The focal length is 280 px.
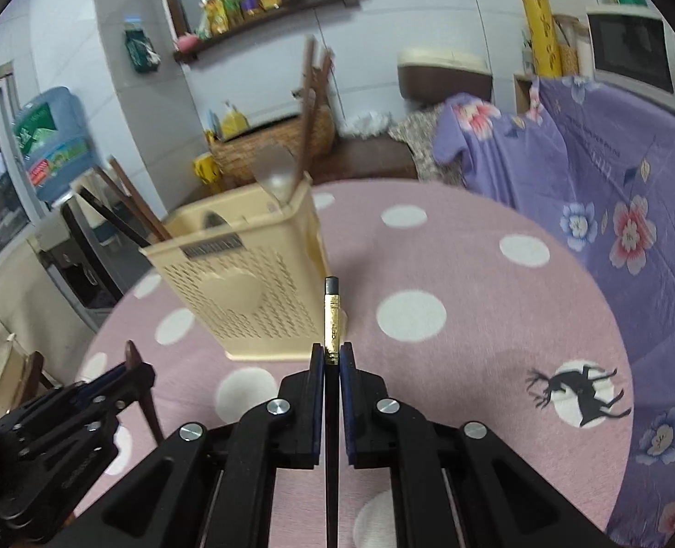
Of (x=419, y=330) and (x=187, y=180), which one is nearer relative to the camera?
(x=419, y=330)

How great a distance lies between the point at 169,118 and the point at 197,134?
17.5 cm

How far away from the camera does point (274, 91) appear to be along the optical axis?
89.5 cm

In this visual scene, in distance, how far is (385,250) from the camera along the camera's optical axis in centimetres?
37.2

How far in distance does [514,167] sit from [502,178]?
4.0 cm

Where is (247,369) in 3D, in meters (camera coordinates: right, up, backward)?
(-0.092, -0.098, -0.270)

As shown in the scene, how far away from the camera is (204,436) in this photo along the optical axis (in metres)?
0.06

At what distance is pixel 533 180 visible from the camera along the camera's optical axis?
510 mm

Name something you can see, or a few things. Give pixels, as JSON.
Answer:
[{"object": "gold band", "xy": [331, 323]}, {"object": "chair", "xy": [13, 374]}]

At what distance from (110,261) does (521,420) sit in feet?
3.48

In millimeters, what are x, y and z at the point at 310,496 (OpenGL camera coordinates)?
(-19, -165, -161)

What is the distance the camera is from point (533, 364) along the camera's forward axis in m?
0.20

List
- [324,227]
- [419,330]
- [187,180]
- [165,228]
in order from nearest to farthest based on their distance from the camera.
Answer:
[165,228], [419,330], [324,227], [187,180]

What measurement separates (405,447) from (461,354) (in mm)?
192

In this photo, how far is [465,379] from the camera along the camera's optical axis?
0.21m

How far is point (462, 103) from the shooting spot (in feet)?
1.78

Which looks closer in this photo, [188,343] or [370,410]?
[370,410]

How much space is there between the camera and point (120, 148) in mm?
669
